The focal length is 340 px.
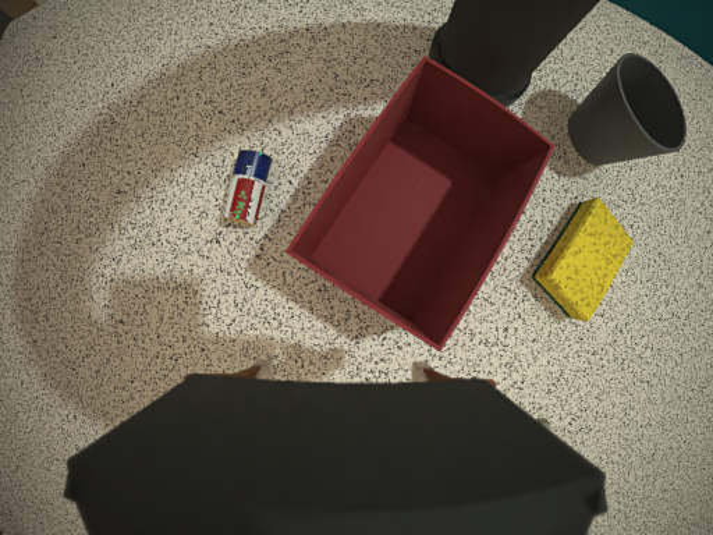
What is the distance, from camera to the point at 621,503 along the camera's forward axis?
0.246 m

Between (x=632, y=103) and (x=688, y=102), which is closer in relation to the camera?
(x=632, y=103)

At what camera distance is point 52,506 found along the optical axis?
0.781 feet

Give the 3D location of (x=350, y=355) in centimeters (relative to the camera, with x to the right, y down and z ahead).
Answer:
(-0.5, 6.5, 24.5)

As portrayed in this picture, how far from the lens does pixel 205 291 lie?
0.245 meters

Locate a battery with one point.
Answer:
(247, 187)

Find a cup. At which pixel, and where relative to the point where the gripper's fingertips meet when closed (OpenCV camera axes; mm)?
(613, 120), offset (192, -159, 19)

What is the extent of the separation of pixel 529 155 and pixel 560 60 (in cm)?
17.3

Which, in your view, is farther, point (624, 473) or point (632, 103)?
point (624, 473)

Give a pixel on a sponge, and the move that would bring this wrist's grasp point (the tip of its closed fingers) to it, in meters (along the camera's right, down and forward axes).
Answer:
(584, 259), offset (0.180, -0.059, 0.058)

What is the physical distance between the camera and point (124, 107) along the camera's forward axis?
0.246 meters

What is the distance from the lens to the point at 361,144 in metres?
0.163

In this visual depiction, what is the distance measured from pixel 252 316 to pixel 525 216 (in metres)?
0.226

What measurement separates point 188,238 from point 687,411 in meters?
0.567

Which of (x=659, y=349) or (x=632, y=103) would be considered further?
(x=659, y=349)

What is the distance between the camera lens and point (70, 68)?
246 millimetres

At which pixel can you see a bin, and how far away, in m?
[425, 202], 0.244 m

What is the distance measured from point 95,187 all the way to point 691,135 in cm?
65.7

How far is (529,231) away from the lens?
248 mm

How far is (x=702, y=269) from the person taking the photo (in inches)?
9.87

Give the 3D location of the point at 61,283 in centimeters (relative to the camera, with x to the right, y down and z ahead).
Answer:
(-28.3, 1.5, 24.3)
